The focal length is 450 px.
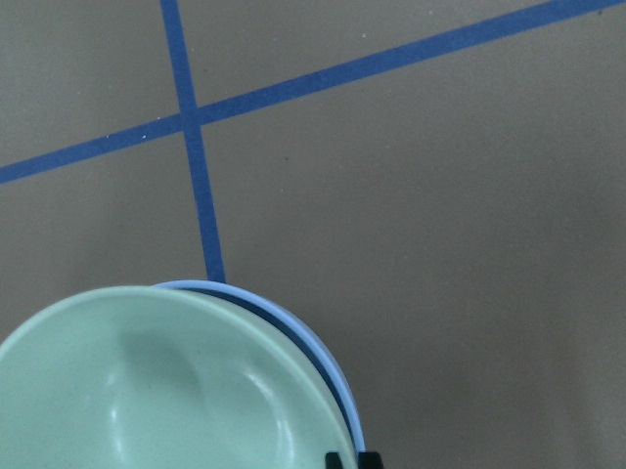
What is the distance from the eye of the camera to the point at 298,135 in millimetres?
228

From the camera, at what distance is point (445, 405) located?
20.6 centimetres

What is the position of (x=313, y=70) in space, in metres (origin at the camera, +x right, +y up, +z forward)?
(0.000, 0.082, 0.228)

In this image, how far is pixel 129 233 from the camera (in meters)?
0.250

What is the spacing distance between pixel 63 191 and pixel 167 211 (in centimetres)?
7.0

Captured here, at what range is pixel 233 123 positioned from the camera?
238 millimetres

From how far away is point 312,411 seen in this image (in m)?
0.172

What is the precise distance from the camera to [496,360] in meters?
0.201

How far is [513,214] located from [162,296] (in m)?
0.153

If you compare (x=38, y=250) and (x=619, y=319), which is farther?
(x=38, y=250)

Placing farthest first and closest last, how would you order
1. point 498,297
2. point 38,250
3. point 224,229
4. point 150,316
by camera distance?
1. point 38,250
2. point 224,229
3. point 498,297
4. point 150,316

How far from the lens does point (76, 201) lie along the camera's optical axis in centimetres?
26.0

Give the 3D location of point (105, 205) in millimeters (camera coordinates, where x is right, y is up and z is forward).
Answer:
(-117, 15, 255)

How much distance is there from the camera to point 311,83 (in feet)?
0.747

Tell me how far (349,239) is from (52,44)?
214 millimetres

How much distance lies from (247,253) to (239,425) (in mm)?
84

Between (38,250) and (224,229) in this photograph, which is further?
(38,250)

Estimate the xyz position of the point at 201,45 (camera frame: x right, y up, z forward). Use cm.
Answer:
(-6.1, 10.2, 24.4)

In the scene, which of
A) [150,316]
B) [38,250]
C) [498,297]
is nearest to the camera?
[150,316]

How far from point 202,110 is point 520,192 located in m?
0.164

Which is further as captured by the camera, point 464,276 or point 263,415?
point 464,276

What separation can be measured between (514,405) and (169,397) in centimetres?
14.9

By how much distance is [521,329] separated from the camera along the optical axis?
0.199m
